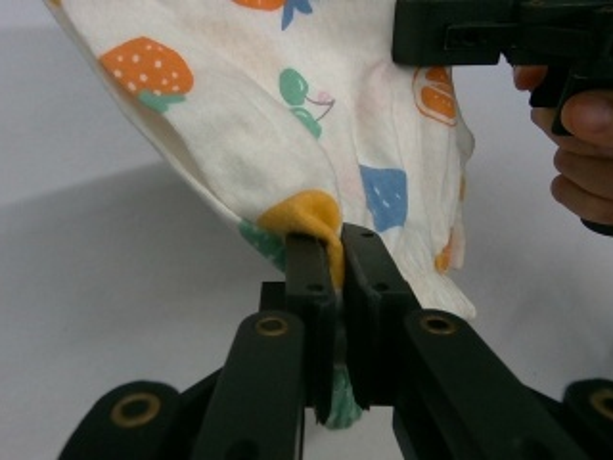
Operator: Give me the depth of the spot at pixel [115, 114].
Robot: 7.9 in
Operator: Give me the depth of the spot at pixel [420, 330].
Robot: 2.7 in
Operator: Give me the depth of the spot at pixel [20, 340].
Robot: 5.7 in
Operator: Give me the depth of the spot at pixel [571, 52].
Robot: 5.5 in
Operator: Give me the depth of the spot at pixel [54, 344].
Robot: 5.9 in
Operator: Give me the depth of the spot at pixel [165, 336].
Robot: 6.7 in
